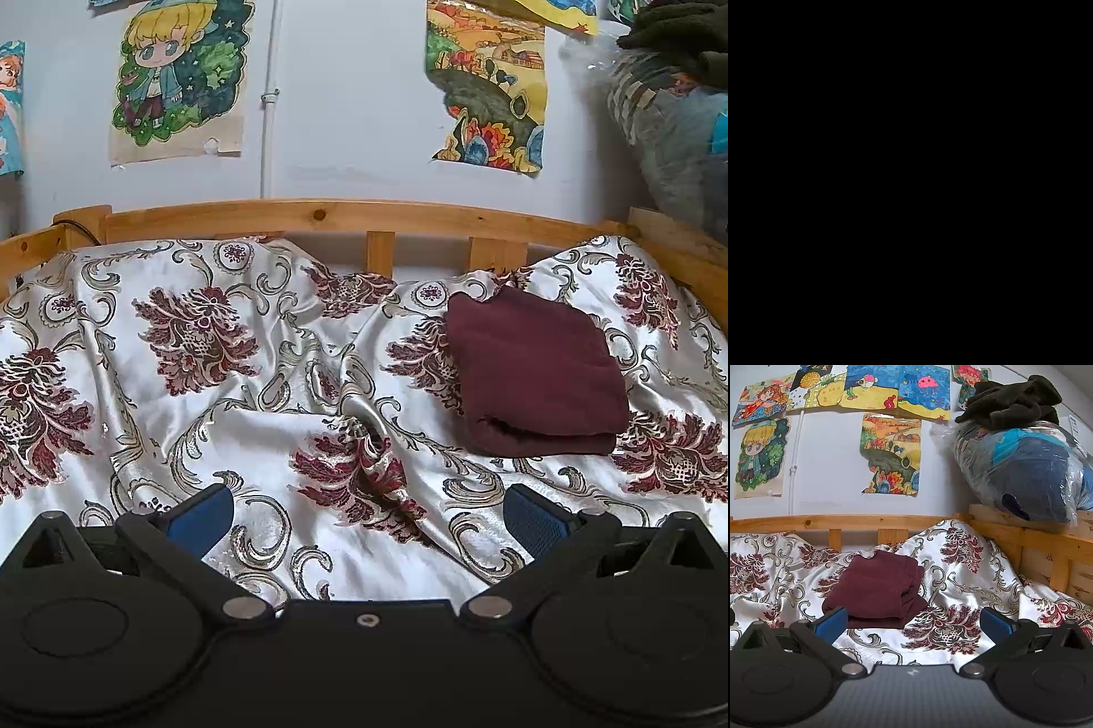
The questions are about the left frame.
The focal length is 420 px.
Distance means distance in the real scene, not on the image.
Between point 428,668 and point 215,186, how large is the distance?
781 mm

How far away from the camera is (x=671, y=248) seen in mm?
644

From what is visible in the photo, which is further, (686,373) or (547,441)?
(686,373)

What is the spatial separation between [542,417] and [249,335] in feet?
1.184

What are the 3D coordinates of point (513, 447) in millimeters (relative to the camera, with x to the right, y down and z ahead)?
(143, 79, 382)

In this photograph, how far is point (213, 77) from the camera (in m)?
0.592

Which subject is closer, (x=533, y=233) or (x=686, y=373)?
(x=686, y=373)

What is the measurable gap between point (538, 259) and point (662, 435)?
46.2cm

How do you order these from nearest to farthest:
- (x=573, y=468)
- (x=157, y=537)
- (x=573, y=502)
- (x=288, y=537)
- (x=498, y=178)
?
1. (x=157, y=537)
2. (x=288, y=537)
3. (x=573, y=502)
4. (x=573, y=468)
5. (x=498, y=178)

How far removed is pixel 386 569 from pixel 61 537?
23.3 cm

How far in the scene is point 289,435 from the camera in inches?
14.28

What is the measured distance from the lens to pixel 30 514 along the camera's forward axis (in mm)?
202

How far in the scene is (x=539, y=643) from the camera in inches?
1.81

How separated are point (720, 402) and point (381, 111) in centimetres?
72.4

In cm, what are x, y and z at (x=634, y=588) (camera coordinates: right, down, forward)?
(4.7, 3.8, 5.4)

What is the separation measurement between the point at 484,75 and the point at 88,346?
0.799m

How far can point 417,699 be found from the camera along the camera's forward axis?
39mm

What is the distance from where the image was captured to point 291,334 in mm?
538

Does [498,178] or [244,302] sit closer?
[244,302]

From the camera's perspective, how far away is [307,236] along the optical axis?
27.38 inches

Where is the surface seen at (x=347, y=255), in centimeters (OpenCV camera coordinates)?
(-3.0, -18.9, 71.8)

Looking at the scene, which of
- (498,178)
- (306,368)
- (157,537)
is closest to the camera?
(157,537)

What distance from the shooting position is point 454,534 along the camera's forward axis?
0.283m
